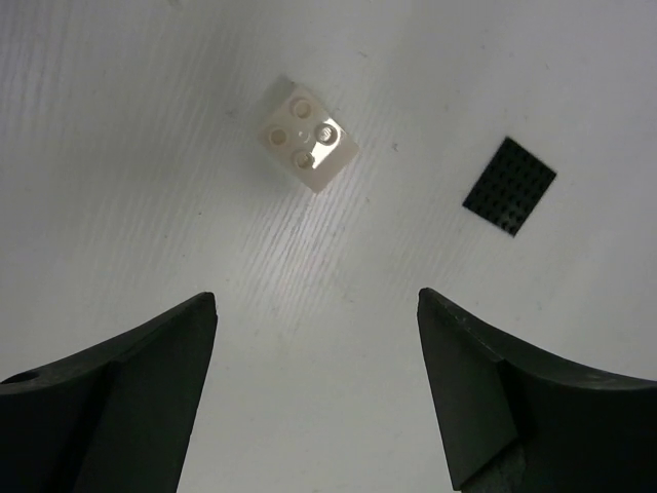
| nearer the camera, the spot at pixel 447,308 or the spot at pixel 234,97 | the spot at pixel 447,308 |
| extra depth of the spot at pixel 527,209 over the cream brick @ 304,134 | 2.2in |
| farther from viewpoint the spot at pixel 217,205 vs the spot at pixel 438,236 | the spot at pixel 438,236 |
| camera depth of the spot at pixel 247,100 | 7.5in |
